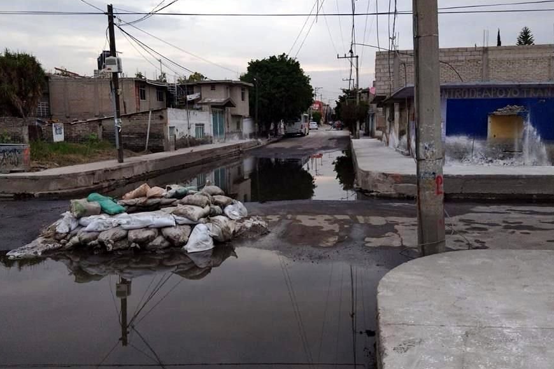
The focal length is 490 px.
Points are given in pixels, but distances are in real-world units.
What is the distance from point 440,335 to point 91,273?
4769 millimetres

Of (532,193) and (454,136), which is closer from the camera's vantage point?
(532,193)

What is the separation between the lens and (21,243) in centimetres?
816

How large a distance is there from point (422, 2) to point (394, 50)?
19.4m

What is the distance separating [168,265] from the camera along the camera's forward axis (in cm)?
681

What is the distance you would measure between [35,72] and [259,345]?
3194cm

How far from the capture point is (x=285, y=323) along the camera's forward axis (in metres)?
4.83

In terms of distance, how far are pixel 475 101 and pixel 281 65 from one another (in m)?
37.1

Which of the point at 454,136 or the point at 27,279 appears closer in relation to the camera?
the point at 27,279

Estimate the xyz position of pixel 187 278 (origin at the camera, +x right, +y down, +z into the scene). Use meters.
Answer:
(-1.17, 1.23, 6.34)

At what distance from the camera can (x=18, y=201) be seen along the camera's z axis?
1300 cm

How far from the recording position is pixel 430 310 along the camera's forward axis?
13.2 feet

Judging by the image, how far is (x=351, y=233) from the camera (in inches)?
329

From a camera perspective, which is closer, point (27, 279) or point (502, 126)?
point (27, 279)

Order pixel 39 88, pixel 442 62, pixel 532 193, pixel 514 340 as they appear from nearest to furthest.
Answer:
pixel 514 340 → pixel 532 193 → pixel 442 62 → pixel 39 88

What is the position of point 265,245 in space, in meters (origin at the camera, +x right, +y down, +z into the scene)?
(-0.19, 0.99, 7.80)

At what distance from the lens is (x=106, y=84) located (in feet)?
118

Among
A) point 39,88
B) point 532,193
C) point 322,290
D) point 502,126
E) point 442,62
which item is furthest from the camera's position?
point 39,88

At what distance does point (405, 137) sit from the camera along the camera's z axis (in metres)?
21.9

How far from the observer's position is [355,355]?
165 inches

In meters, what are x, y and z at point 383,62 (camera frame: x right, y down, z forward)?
(5.75, -6.65, 26.31)

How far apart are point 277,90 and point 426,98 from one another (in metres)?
45.0

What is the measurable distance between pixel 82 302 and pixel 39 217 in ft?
18.3
